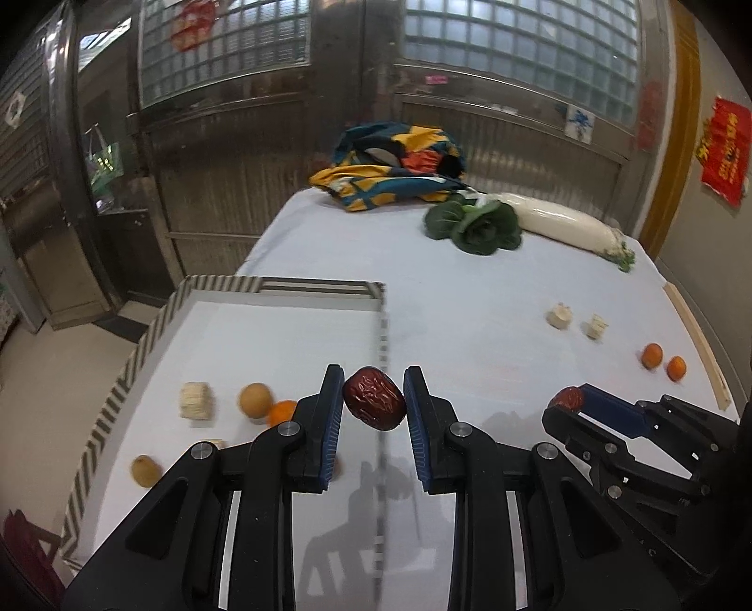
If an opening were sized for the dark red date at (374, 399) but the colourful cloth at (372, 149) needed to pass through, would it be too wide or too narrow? Too narrow
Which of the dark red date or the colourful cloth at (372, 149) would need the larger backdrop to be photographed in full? The colourful cloth
